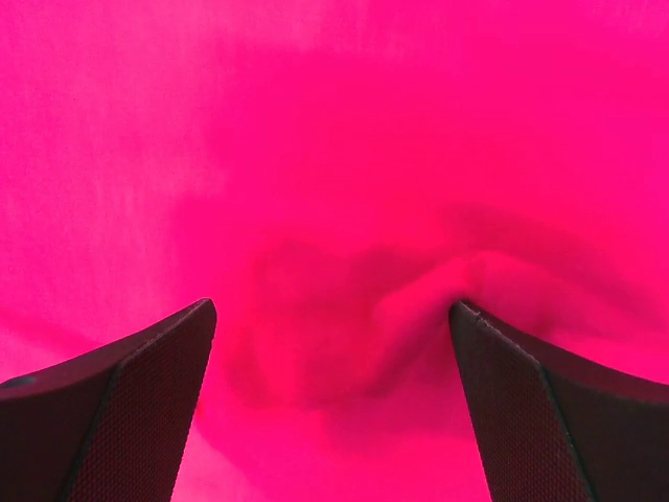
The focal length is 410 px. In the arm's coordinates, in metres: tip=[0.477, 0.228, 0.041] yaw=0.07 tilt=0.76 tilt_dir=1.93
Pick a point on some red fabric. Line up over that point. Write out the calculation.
Red fabric: at (332, 167)
Where the gripper would land: (343, 296)
Offset right in the image ≈ -0.003 m
Offset up in the image ≈ 0.051 m
Image right, in the arm's axes = (cos(yaw), sin(yaw)) = (cos(0.07), sin(0.07)) = (0.998, 0.070)
Image up, in the arm's axes = (-sin(yaw), cos(yaw)) = (-0.070, 0.998)
Move = offset right · image right + offset up · image up = -0.003 · (0.998, 0.070) + 0.051 · (-0.070, 0.998) = (-0.007, 0.051) m
Target = tip + move = (0.477, 0.228) + (-0.007, 0.051) = (0.470, 0.279) m
Length of the move = √((-0.007)² + 0.051²) = 0.051 m
Lined up before moving (within 0.02 m)? 0.051 ≥ 0.02, so no
